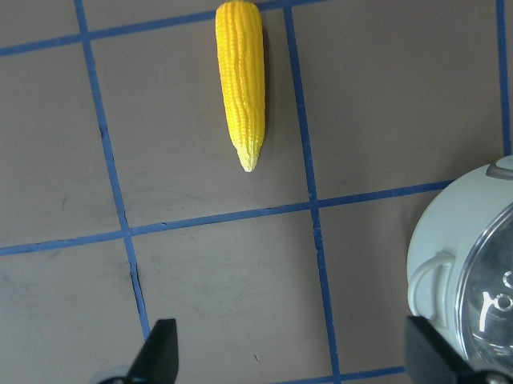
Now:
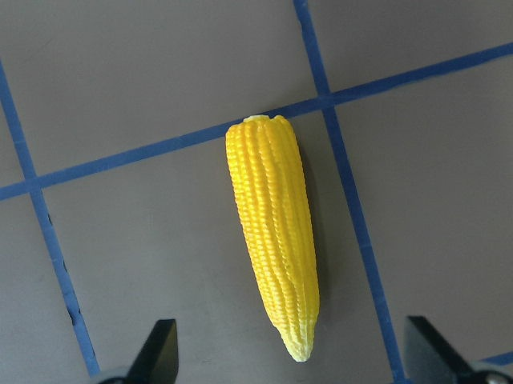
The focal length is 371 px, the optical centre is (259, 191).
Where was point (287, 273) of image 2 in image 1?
[244, 103]
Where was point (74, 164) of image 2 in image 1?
[114, 26]
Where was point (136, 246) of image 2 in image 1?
[149, 88]
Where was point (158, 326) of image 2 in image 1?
on the gripper
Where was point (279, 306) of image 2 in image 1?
[237, 126]
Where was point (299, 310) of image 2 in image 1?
[249, 130]
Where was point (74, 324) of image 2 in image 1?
[102, 137]
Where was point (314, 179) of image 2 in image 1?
[272, 55]
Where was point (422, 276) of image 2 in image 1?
[336, 131]
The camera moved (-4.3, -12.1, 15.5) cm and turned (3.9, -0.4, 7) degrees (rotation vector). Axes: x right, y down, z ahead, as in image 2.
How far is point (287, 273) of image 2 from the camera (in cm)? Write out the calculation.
Same point in image 1: (244, 103)
Lens distortion: small
Without the rotation = (244, 103) rotated by (-3.9, 0.4, -7) degrees = (238, 132)
Disparity in y = 132 - 273 = -141 px
Pixels from centre = 132 - 191 = -59 px
Depth = (focal length × move down - pixels from centre × move ahead) / disparity = (371 × (-12.1) - (-59) × 15.5) / (-141) = (-4489.1 - (-914.5)) / (-141) = -3574.6 / (-141) = 25.4 cm
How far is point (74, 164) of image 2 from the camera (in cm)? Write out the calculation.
Same point in image 1: (114, 26)
Lens distortion: small
Without the rotation = (114, 26) rotated by (-3.9, 0.4, -7) degrees = (104, 74)
Disparity in y = 74 - 164 = -90 px
Pixels from centre = 74 - 191 = -117 px
Depth = (focal length × move down - pixels from centre × move ahead) / disparity = (371 × (-12.1) - (-117) × 15.5) / (-90) = (-4489.1 - (-1813.5)) / (-90) = -2675.6 / (-90) = 29.7 cm
